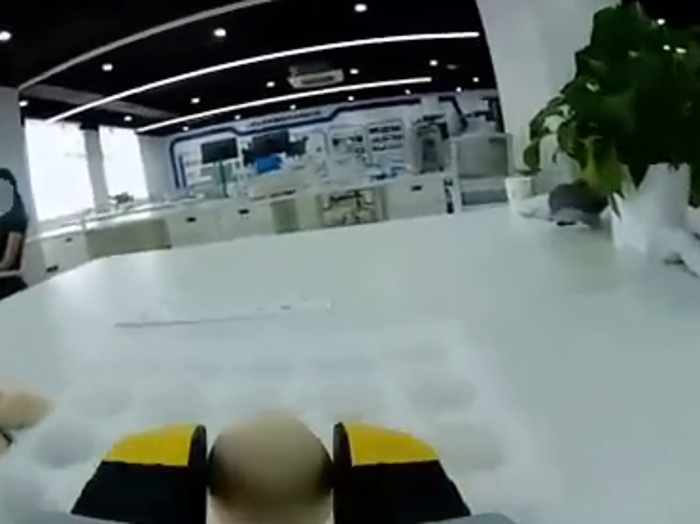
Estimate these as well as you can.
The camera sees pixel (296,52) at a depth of 4908 millimetres.
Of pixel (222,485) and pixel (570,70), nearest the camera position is pixel (222,485).
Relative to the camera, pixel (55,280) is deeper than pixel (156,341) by 381 millimetres.
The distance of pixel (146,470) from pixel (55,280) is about 993 millimetres.
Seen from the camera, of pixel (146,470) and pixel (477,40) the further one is pixel (477,40).
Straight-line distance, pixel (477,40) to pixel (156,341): 6298 millimetres.
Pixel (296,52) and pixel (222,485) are 5671 millimetres apart.
